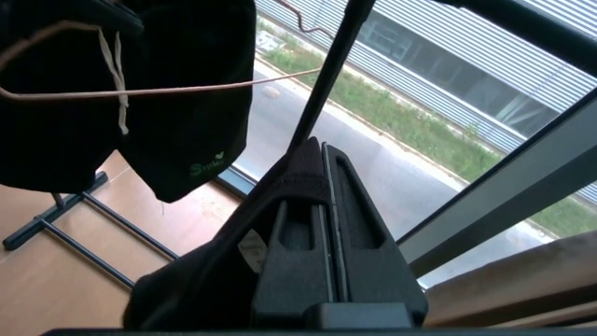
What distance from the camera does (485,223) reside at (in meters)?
0.854

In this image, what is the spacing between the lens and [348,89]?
108.7 cm

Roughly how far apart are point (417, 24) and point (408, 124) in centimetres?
32.1

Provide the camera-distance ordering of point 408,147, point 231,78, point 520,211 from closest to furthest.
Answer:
point 231,78, point 520,211, point 408,147

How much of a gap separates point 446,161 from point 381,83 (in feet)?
1.179

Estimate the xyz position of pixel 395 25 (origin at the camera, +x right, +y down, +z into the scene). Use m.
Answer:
(0.288, -0.427, 0.902)

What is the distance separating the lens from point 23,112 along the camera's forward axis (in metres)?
0.469

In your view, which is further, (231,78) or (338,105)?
(338,105)

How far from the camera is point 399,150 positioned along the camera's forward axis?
1129 millimetres

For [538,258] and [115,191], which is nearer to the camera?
[538,258]

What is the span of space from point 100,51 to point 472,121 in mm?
985

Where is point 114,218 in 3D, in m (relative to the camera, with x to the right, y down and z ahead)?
(-0.764, 0.206, 1.242)

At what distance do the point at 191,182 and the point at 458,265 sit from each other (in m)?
1.071

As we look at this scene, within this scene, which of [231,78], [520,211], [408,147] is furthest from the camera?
[408,147]

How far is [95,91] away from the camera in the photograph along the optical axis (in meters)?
0.479

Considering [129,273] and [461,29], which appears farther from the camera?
[129,273]

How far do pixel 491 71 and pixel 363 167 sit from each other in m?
0.552

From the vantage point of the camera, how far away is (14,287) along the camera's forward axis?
101.5 centimetres

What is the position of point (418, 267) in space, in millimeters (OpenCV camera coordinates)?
(431, 357, 1099)

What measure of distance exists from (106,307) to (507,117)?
146.3 centimetres

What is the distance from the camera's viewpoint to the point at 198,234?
131.5cm

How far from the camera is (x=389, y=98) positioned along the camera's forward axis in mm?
1034

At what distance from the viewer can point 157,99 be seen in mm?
546
